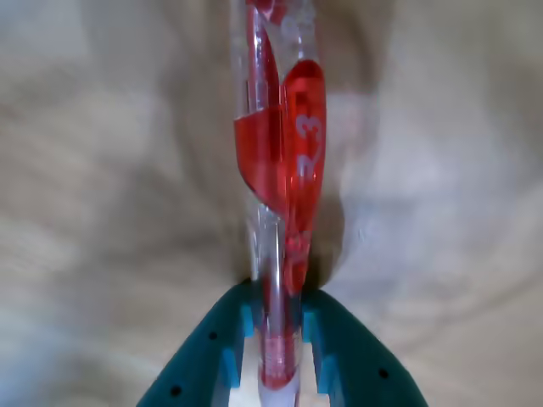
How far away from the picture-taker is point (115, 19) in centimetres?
10.0

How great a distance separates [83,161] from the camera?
0.393 feet

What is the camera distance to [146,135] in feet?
0.376

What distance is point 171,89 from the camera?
0.108 m

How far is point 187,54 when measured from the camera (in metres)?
0.103

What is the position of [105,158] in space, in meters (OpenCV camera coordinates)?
(-0.057, -0.026, 0.119)

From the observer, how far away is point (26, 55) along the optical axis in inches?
4.10

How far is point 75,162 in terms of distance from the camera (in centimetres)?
12.0

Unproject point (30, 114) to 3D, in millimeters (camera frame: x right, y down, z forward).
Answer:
(-83, -42, 113)

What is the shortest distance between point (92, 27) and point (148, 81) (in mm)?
24

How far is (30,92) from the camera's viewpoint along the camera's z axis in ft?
0.359

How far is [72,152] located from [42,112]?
0.056ft

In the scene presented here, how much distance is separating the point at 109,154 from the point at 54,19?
48 millimetres

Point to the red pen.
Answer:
[284, 196]
